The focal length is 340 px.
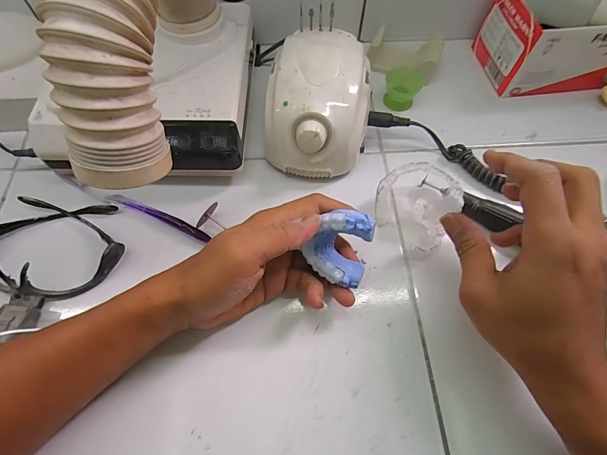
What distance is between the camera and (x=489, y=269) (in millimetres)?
240

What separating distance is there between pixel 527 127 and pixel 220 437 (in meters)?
0.454

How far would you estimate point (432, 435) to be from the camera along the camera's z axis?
0.262 meters

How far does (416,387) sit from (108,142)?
28.6 cm

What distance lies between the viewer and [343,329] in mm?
296

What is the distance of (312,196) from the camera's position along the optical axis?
0.920 ft

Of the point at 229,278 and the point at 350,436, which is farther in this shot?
the point at 350,436

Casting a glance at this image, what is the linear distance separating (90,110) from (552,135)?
45.7 centimetres

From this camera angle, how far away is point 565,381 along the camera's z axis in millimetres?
201

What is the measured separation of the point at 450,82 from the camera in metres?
0.433

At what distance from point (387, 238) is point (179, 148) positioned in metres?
0.216

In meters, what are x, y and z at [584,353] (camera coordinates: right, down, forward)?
(0.168, 0.075, 0.203)

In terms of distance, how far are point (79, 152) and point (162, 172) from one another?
0.161 ft

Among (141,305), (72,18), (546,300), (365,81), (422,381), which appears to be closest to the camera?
(72,18)

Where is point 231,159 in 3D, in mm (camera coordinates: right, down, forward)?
(-69, -64, 323)

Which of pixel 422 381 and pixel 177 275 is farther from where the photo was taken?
pixel 422 381

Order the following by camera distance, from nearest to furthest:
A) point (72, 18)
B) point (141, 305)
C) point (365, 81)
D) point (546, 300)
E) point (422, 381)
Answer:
1. point (72, 18)
2. point (546, 300)
3. point (141, 305)
4. point (422, 381)
5. point (365, 81)

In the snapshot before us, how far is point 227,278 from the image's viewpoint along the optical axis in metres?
0.226

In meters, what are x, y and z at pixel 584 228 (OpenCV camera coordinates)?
(0.174, 0.001, 0.211)

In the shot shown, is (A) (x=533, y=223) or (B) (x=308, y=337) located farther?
(B) (x=308, y=337)

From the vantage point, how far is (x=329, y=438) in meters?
0.258

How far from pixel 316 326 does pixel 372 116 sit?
228 mm

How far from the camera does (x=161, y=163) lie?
0.771ft
